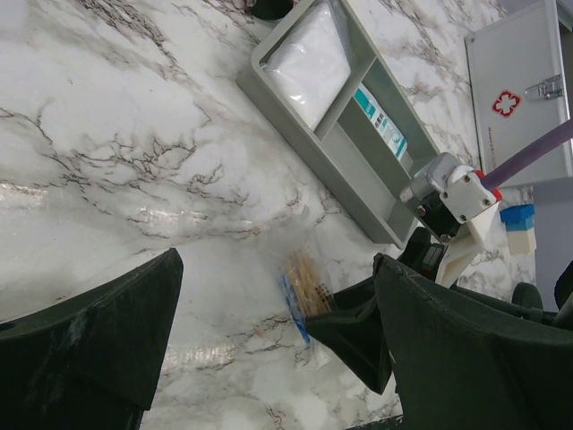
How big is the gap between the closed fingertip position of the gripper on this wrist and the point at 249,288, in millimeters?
137

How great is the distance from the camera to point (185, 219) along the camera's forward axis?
0.251 m

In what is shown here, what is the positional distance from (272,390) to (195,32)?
0.289m

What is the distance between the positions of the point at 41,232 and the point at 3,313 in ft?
0.150

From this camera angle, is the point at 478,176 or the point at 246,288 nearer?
the point at 478,176

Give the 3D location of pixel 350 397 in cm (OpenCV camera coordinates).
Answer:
(6.0, 17.3, 33.9)

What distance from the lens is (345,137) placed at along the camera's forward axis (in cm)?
36.1

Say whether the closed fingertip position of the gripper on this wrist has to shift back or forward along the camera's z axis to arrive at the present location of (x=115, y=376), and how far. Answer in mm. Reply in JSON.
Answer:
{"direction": "back", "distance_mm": 54}

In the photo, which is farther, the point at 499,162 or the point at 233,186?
the point at 499,162

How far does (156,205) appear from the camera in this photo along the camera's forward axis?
0.783 feet

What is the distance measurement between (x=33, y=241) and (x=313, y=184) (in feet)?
0.720

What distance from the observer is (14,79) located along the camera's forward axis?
7.69 inches

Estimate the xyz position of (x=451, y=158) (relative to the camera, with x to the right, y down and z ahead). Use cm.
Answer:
(9.0, -3.4, 19.2)

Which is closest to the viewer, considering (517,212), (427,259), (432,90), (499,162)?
(427,259)

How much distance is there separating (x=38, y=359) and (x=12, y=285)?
0.517ft

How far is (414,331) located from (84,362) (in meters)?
0.087

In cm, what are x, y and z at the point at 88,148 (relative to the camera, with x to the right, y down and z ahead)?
(-12.4, -4.4, 21.5)

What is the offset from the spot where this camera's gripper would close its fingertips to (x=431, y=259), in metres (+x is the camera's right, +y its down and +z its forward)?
(0.096, 0.007, 0.072)

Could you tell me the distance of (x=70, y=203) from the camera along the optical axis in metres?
0.207

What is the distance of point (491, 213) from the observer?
18.8cm

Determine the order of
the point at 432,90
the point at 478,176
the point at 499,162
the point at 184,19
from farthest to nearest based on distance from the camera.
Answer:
1. the point at 499,162
2. the point at 432,90
3. the point at 184,19
4. the point at 478,176

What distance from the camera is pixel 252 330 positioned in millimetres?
278

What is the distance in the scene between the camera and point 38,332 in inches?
2.78

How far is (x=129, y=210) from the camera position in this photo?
0.228 m

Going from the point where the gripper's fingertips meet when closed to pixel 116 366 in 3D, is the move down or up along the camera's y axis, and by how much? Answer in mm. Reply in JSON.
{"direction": "down", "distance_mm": 22}

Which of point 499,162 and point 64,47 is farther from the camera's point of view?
point 499,162

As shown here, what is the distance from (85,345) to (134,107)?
0.193 meters
